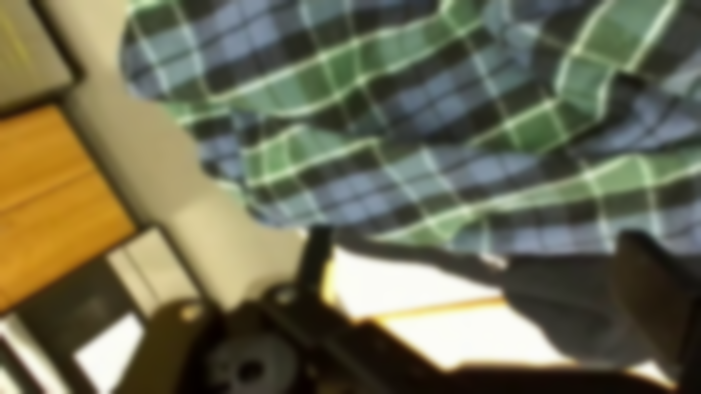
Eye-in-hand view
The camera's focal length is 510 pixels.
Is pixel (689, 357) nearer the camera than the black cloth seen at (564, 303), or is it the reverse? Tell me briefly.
Pixel (689, 357).
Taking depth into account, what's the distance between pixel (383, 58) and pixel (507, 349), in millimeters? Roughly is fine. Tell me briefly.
Roughly 309 mm.
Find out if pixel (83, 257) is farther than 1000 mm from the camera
Yes.
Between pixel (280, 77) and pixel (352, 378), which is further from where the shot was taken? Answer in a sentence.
Pixel (280, 77) is farther.
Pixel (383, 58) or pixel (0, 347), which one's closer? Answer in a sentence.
Pixel (383, 58) is closer.
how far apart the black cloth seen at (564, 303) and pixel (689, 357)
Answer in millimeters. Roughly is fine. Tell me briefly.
312 mm
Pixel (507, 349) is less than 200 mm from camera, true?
No.
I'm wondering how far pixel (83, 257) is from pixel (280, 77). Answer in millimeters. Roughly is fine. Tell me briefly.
Somewhere around 2399 mm.
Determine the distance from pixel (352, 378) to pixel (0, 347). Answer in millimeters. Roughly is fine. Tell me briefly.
2458 mm
